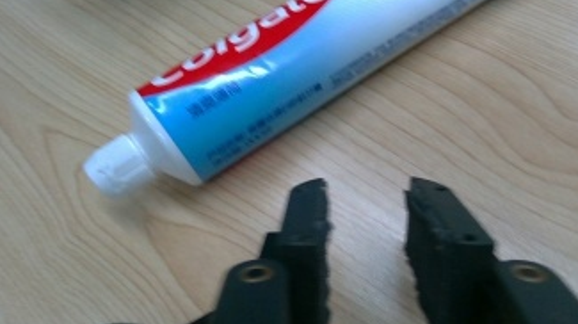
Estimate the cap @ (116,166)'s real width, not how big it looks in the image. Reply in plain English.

The cap @ (116,166): about 1.8 cm.

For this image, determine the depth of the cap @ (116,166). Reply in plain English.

It's about 12.4 cm away.

